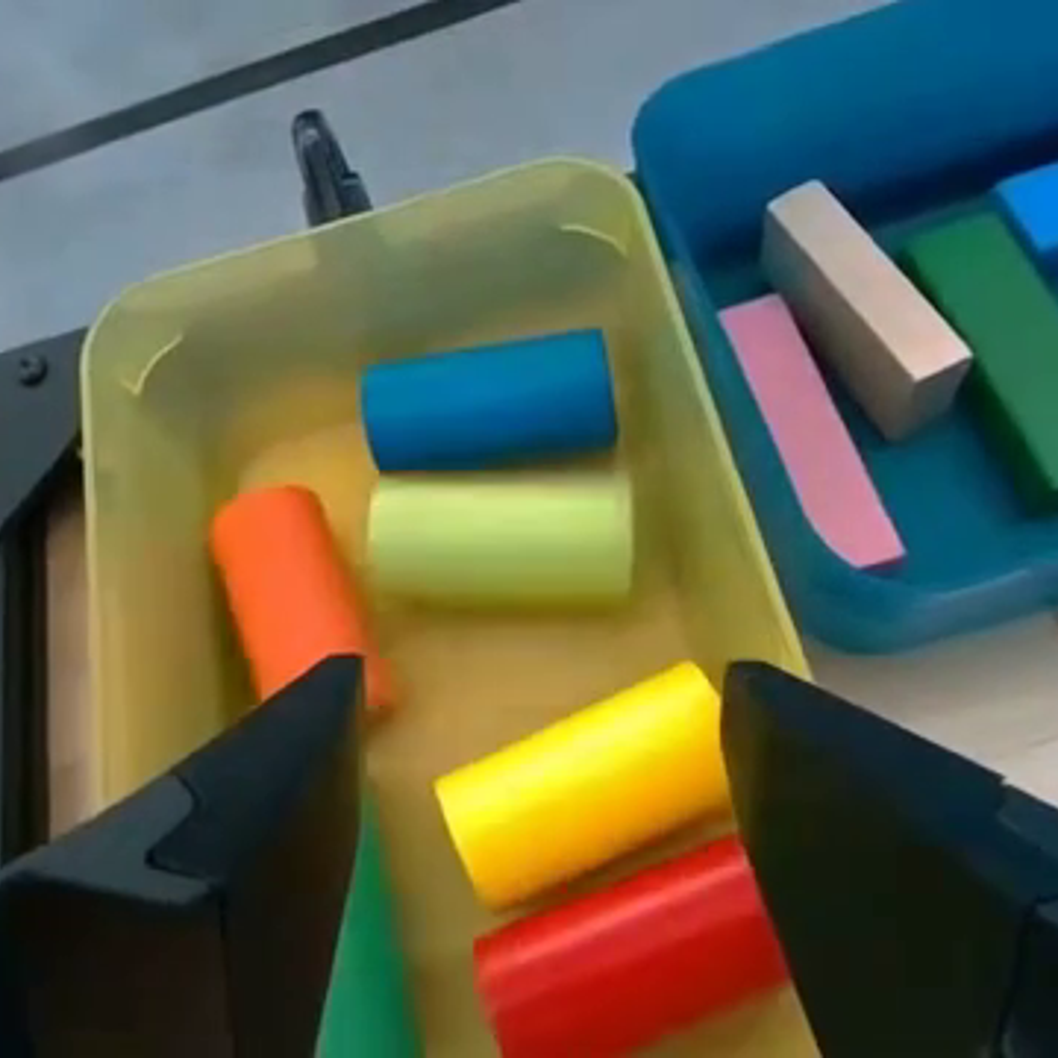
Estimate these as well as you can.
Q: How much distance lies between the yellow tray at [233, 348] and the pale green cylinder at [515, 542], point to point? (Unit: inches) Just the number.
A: 3.5
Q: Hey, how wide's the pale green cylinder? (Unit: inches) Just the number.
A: 1.2
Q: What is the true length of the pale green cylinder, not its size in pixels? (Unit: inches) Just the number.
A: 2.4
